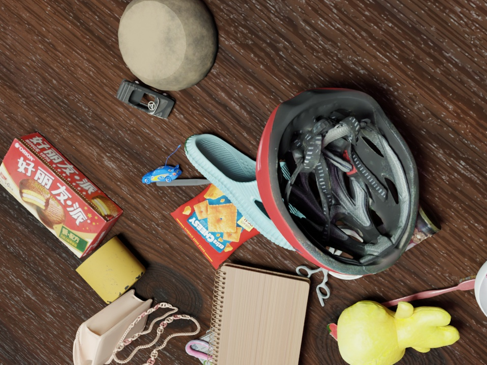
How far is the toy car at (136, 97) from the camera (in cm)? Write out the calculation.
Endpoints: (118, 88), (171, 110)
Actual size ≈ 9.6 cm
Size in pixels = √((171 - 118)² + (110 - 88)²) = 57 px
Focal length ≈ 470 px
Distance from the camera = focal length · actual size / size in pixels = 470 · 9.6 / 57 = 79.2 cm
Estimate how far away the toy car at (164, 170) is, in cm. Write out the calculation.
Endpoints: (141, 180), (180, 146)
Actual size ≈ 9.2 cm
Size in pixels = √((180 - 141)² + (180 - 146)²) = 52 px
Distance from the camera = focal length · actual size / size in pixels = 470 · 9.2 / 52 = 83.2 cm
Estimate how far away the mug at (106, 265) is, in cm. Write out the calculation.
Endpoints: (91, 288), (131, 252)
Actual size ≈ 10.4 cm
Size in pixels = √((131 - 91)² + (288 - 252)²) = 54 px
Distance from the camera = focal length · actual size / size in pixels = 470 · 10.4 / 54 = 90.5 cm
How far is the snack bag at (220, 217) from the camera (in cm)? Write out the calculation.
Endpoints: (194, 197), (236, 249)
Actual size ≈ 11.8 cm
Size in pixels = √((236 - 194)² + (249 - 197)²) = 67 px
Distance from the camera = focal length · actual size / size in pixels = 470 · 11.8 / 67 = 82.8 cm
